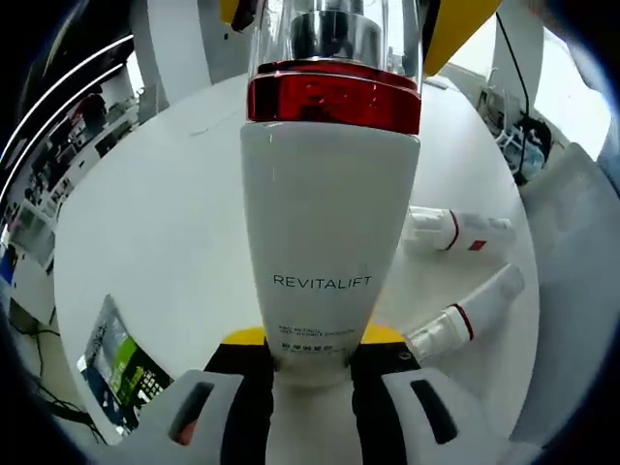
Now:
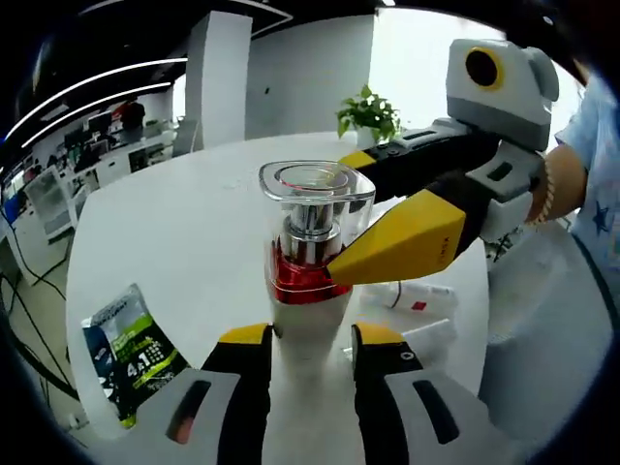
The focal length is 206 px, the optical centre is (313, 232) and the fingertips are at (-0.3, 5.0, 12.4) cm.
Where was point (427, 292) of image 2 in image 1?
[486, 227]
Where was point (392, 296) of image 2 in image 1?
[448, 237]
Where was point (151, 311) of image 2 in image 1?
[131, 330]
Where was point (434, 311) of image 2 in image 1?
[492, 251]
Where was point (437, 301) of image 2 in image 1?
[496, 239]
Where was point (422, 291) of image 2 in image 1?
[481, 226]
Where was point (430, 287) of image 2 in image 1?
[488, 220]
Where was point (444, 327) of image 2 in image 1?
[513, 276]
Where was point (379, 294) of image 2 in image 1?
[431, 235]
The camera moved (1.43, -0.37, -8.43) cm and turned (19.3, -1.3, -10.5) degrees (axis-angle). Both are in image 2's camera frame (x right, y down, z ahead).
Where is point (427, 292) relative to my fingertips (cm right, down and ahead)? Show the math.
Match in image 1: (486, 227)
Lens distortion: too large to triangulate
Depth by eye ≈ 19.8 cm
Right of the camera ≈ 12.8 cm
Down from the camera ≈ 6.7 cm
From the fingertips = (right, down, depth) − fingertips = (12.8, 6.7, 19.8) − (-0.3, 5.0, 12.4) = (13.1, 1.7, 7.4) cm
Between the fingers? no
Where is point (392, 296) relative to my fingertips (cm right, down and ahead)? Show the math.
Match in image 1: (448, 237)
Lens distortion: too large to triangulate
Depth by eye ≈ 20.3 cm
Right of the camera ≈ 8.6 cm
Down from the camera ≈ 6.9 cm
From the fingertips = (right, down, depth) − fingertips = (8.6, 6.9, 20.3) − (-0.3, 5.0, 12.4) = (8.9, 1.9, 7.9) cm
Between the fingers? no
